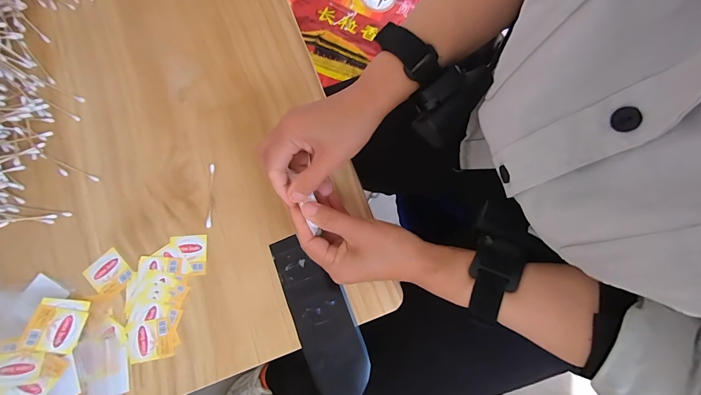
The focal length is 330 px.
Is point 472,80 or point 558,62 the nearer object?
point 558,62

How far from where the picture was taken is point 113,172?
1.231 ft

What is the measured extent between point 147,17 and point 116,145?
0.585 ft

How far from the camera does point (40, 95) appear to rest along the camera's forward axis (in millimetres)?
392

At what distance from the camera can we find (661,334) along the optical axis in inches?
7.80

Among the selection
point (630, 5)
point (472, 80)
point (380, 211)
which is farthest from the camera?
point (380, 211)

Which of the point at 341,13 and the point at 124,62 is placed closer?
the point at 124,62

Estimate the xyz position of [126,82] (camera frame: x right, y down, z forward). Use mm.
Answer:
(-274, -140, 403)

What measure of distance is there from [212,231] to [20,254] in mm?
201

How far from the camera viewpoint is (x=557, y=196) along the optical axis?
194 millimetres

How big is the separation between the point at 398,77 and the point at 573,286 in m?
0.201

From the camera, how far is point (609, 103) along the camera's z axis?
16.8 cm

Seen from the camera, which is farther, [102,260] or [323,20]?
[323,20]

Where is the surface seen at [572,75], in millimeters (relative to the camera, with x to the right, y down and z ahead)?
(114, -63, 170)

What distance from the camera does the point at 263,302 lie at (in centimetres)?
34.8

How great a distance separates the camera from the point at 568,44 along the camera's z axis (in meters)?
0.164

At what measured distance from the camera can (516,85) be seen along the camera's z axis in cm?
20.0

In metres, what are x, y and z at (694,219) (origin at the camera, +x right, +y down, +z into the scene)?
(0.139, 0.009, 0.133)

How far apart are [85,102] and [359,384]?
44.9 cm

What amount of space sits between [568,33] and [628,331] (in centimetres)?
18.1

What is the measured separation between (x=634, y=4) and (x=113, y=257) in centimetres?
45.8

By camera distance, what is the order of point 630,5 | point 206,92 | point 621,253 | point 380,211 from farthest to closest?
point 380,211
point 206,92
point 621,253
point 630,5

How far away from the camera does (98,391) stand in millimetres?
326
